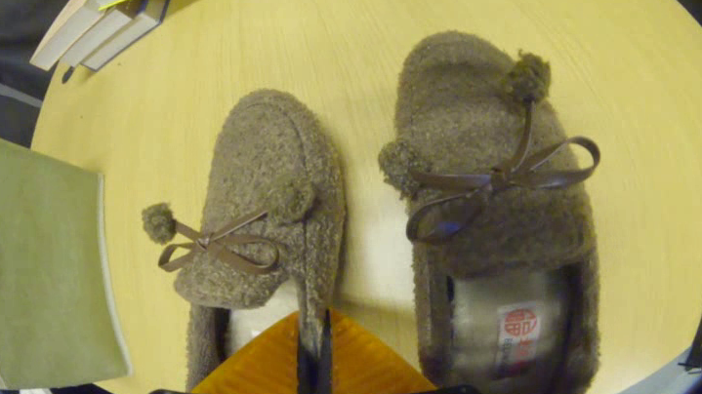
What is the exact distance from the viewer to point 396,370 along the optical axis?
93mm

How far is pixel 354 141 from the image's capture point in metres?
0.209

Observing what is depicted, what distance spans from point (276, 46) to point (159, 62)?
0.552ft

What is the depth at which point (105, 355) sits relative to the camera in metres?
0.212

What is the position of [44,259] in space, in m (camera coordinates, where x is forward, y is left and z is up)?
(0.188, 0.281, -0.070)

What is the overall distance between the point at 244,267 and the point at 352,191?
0.307 feet

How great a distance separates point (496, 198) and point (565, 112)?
0.398 feet

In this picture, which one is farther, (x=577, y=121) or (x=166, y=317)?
(x=166, y=317)

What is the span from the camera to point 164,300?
0.783 ft

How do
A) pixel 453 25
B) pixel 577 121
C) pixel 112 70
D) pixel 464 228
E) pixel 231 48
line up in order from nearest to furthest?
pixel 464 228, pixel 577 121, pixel 453 25, pixel 231 48, pixel 112 70

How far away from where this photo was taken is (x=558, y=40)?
0.173 meters

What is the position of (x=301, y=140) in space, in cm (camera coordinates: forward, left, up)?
(15.8, 2.5, 3.3)

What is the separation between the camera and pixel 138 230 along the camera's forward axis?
26.0cm

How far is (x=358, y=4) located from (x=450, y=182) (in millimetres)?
210

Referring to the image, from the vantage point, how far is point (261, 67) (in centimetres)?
24.3

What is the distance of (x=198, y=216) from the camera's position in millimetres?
239

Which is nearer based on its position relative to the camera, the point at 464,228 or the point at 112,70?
the point at 464,228

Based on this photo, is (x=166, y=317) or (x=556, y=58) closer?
(x=556, y=58)

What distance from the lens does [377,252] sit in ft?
0.638

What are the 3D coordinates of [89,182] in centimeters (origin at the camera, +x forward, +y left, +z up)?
(27.7, 29.7, 1.8)

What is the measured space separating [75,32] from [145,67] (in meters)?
0.148

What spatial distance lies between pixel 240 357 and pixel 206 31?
34.6cm

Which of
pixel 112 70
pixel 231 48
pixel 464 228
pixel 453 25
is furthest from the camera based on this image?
pixel 112 70
